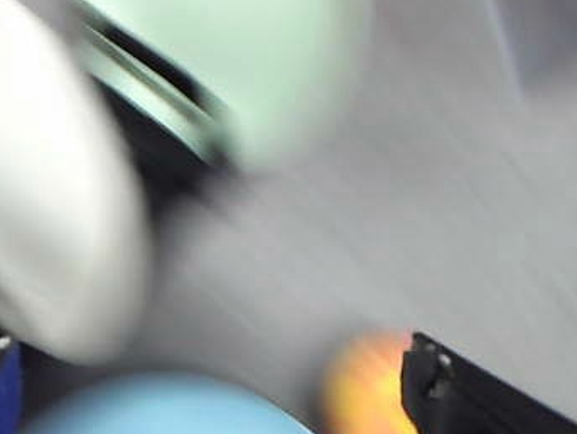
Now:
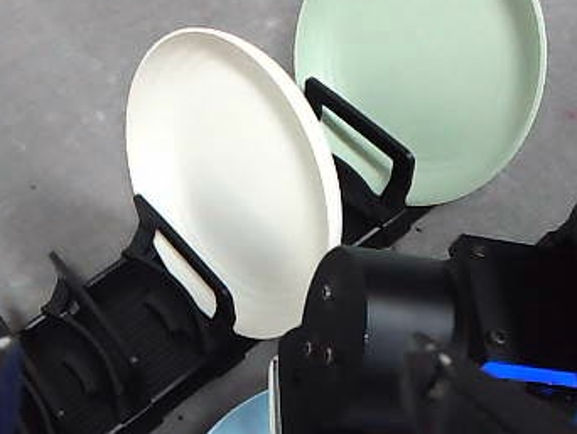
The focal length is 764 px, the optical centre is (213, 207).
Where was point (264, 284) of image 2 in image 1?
[53, 279]
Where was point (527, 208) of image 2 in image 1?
[366, 139]
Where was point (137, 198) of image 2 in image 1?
out of view
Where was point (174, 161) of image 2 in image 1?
out of view
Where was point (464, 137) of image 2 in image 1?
[281, 64]
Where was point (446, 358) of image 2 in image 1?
on the gripper
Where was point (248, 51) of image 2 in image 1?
out of view
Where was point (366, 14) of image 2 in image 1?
out of view
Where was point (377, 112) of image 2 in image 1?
[180, 44]
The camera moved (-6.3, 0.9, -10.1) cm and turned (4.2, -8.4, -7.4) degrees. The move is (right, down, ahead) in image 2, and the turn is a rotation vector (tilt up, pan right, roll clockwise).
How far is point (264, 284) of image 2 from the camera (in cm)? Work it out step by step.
Match in image 1: (53, 279)
Lens distortion: small
With the camera's turn undone = (53, 279) rotated by (-4.2, 8.4, 7.4) degrees = (155, 320)
Parallax in x = 155 - 264 = -109 px
Pixels from centre = 155 - 213 = -58 px
Depth = (focal length * move right - pixels from centre * move ahead) / parallax = (764 * (-6.3) - (-58) * (-10.1)) / (-109) = (-4813.2 - 585.8) / (-109) = -5399 / (-109) = 49.5 cm
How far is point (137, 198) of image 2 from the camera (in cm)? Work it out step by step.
Match in image 1: out of view, so can't triangulate
Estimated depth: about 52.6 cm
